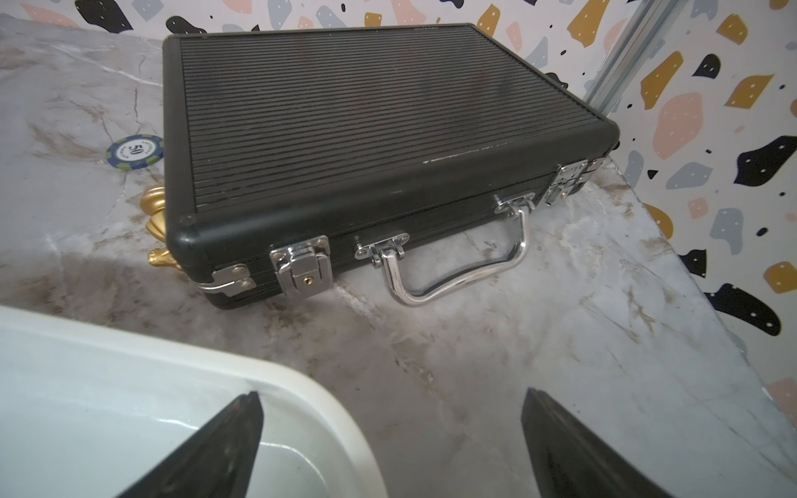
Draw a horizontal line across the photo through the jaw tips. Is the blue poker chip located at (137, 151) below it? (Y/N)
N.
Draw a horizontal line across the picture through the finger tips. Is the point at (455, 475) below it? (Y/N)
Y.
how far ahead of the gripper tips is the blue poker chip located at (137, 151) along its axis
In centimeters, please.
Estimated 16.6 centimeters.
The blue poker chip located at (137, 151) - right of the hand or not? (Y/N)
N
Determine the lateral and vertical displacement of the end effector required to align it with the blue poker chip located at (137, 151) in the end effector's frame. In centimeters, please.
Move 20.5 centimeters to the left and 5.3 centimeters up.
